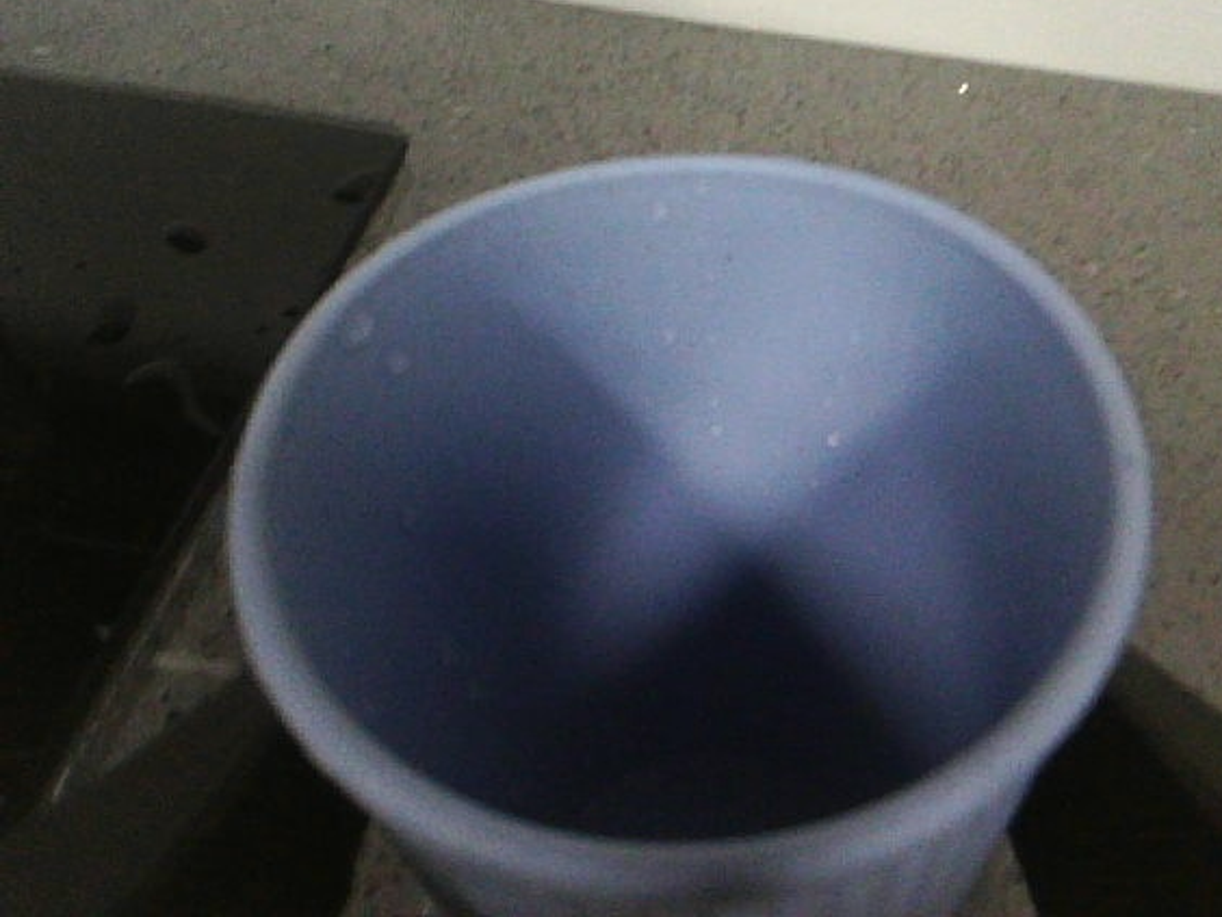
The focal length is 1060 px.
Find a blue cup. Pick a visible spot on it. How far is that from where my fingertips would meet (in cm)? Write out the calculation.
Where the fingertips would meet: at (708, 662), depth ≈ 11.7 cm
Blue cup: at (690, 504), depth ≈ 14.3 cm
Forward = object depth - fingertip depth = 14.3 - 11.7 = 2.6 cm
Right of the fingertips ≈ -0.2 cm
Down from the fingertips ≈ -1.4 cm
Total distance = sqrt(forward^2 + right^2 + down^2) = sqrt(2.6^2 + (-0.2)^2 + (-1.4)^2) = 3.0 cm
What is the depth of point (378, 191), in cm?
30.4
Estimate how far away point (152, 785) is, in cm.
7.6
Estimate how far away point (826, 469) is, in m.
0.134
